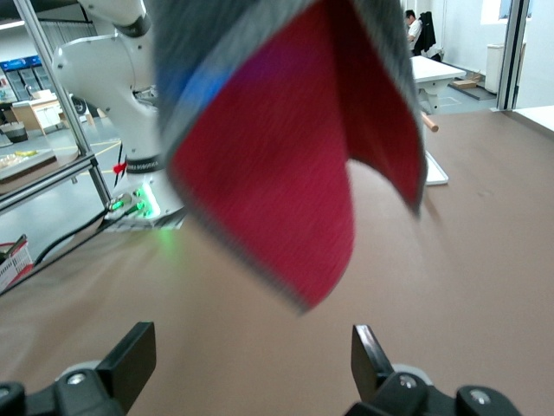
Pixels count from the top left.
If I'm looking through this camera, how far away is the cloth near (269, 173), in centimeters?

14.1

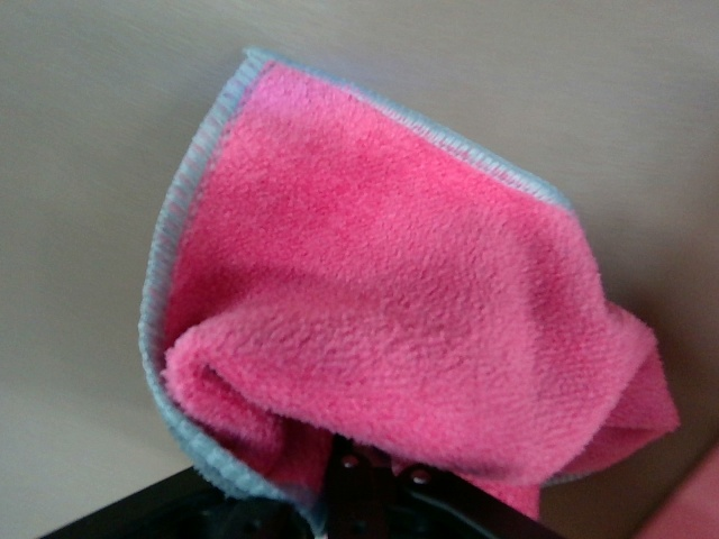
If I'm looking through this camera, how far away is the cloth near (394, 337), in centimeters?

11.0

